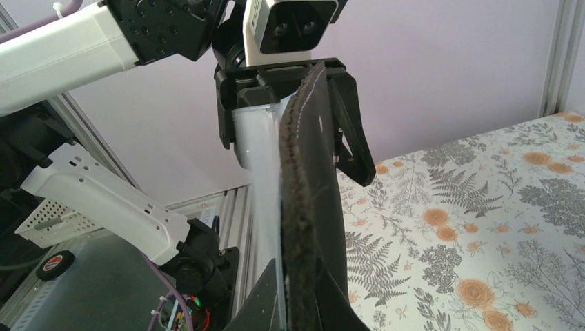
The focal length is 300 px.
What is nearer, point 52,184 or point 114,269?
point 52,184

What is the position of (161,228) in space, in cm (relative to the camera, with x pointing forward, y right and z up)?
(40.3, -18.1, -8.3)

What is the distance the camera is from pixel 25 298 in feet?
2.196

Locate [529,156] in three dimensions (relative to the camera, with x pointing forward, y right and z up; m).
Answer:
(0.567, 0.456, 0.023)

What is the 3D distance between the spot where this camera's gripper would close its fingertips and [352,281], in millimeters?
411

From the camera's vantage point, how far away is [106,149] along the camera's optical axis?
2.273 ft

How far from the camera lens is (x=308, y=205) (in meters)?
0.073

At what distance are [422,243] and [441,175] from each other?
17.9 cm

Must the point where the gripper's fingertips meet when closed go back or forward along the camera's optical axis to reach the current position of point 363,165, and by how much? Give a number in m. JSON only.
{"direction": "forward", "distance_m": 0.098}

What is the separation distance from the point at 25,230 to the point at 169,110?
0.554m

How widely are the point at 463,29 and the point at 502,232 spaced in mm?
392

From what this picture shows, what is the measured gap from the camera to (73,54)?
0.855 feet

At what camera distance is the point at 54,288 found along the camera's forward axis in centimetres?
66.5

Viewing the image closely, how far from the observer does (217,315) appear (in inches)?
18.78

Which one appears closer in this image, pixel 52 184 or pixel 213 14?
pixel 213 14

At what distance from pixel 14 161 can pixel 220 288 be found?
31.9 cm

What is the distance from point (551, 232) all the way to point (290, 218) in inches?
21.05

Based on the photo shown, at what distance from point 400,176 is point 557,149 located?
0.953 feet

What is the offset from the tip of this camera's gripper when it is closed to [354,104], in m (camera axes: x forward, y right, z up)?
(0.108, 0.040, 0.078)

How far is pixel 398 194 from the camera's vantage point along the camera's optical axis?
0.589 m

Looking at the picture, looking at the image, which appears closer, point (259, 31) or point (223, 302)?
point (259, 31)

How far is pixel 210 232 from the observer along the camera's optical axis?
1.532 ft

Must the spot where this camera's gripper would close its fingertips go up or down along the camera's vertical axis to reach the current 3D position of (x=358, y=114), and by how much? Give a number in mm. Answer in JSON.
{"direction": "up", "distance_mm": 71}

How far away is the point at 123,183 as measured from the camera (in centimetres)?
39.6

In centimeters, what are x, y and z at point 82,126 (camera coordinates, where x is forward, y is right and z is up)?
(64.7, -46.6, 9.2)

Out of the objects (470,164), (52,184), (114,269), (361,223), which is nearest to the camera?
(52,184)

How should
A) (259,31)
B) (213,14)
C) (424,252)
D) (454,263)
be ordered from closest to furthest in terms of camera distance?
(259,31) → (213,14) → (454,263) → (424,252)
